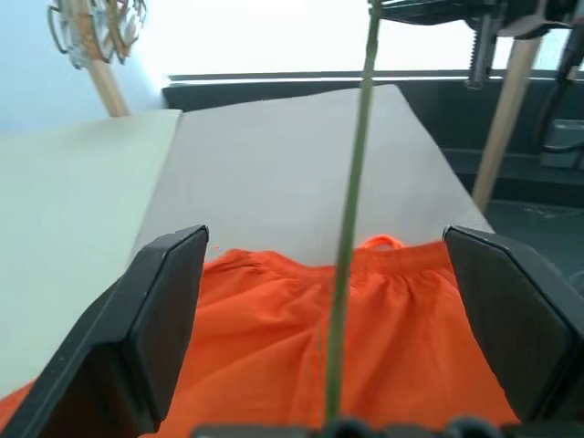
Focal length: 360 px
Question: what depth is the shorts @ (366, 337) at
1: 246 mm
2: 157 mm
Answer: 1: 246 mm

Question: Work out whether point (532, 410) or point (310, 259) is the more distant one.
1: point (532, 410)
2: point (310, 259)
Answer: 2: point (310, 259)

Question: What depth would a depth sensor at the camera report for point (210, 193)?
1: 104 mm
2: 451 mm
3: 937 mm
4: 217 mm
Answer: 2: 451 mm

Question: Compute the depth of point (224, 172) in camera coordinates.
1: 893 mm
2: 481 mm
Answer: 2: 481 mm

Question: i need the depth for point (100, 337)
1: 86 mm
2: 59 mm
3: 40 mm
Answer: 2: 59 mm

